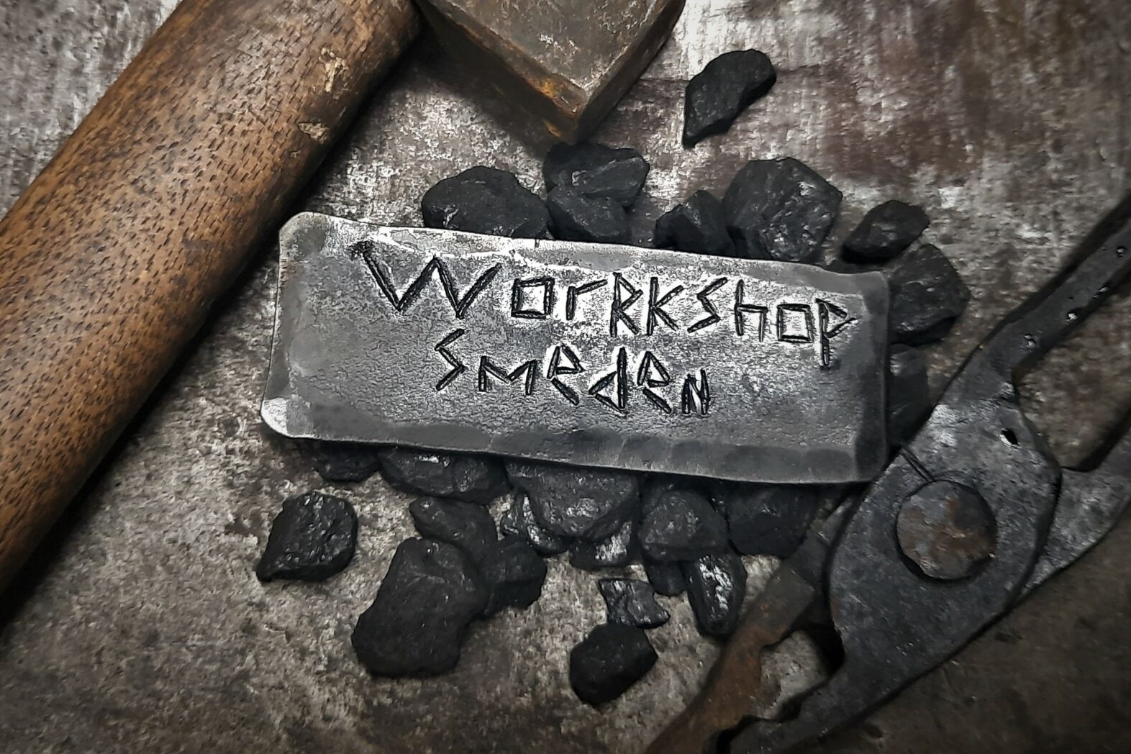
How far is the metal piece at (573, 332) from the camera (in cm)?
24.8
